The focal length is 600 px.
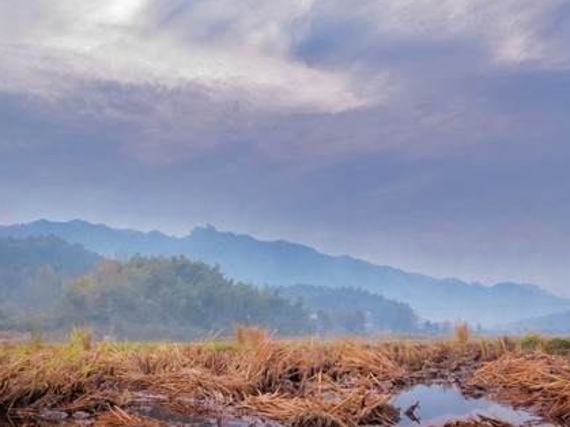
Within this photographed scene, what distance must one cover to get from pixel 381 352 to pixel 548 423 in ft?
23.7

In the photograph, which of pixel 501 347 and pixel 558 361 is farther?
pixel 501 347

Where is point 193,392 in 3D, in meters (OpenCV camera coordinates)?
(-1.44, 2.82, 9.19)

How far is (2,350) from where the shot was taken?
11439 millimetres

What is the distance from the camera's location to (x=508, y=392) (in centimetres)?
1000

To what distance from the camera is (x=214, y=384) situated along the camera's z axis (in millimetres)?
9358

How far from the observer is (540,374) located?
9.69 metres

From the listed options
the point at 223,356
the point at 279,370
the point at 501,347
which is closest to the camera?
the point at 279,370

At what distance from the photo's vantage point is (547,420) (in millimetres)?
7460

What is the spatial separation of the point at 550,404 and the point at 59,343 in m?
10.8

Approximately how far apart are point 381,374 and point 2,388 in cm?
682

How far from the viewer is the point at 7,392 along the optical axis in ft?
25.8

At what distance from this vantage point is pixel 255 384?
31.7 ft

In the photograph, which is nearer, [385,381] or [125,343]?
[385,381]

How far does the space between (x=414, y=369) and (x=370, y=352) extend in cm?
149

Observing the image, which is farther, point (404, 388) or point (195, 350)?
point (195, 350)

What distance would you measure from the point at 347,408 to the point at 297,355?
479 cm

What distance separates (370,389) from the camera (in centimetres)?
914

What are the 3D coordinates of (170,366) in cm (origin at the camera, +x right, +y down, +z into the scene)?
(-220, 296, 1121)

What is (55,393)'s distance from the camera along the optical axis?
814cm

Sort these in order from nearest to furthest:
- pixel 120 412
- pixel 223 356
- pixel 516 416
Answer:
1. pixel 120 412
2. pixel 516 416
3. pixel 223 356

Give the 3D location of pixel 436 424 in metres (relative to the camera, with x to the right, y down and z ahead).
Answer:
(1.74, 2.48, 7.11)

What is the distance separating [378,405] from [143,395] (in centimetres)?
393
